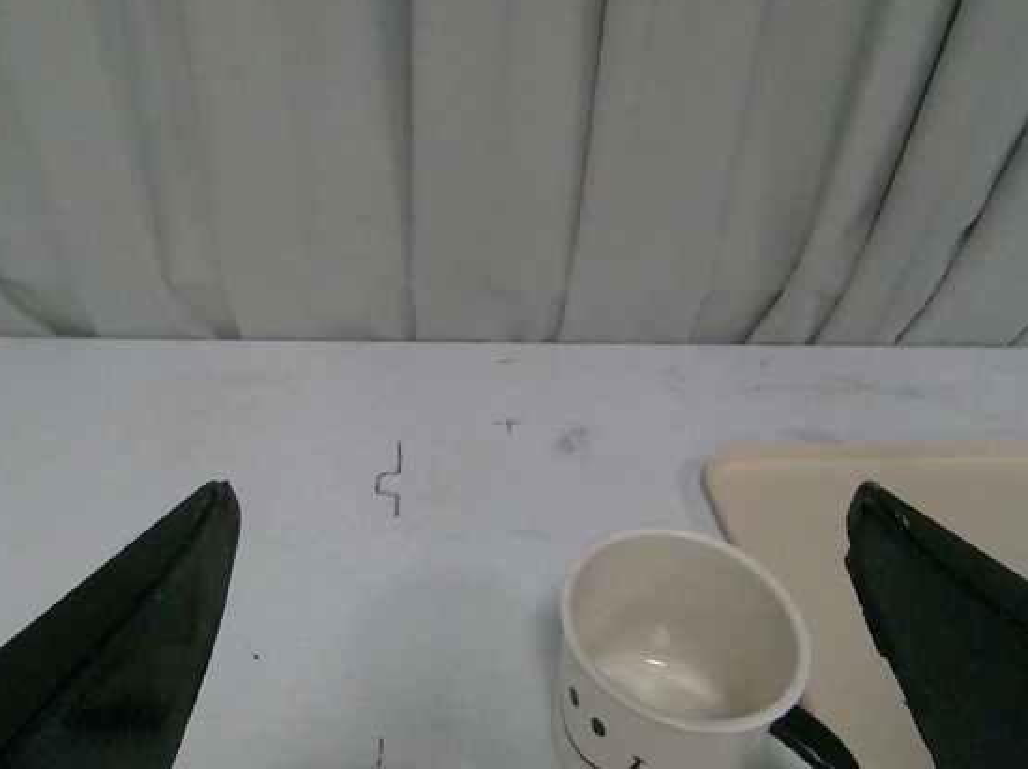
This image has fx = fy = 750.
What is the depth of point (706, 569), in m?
0.330
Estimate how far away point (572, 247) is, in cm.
56.7
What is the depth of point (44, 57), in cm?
46.8
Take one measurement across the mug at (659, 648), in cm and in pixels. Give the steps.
Physical size ~ 9.3 cm
Opposite edges: (560, 648), (807, 648)
Size in the image = 807 - 560 = 247 px
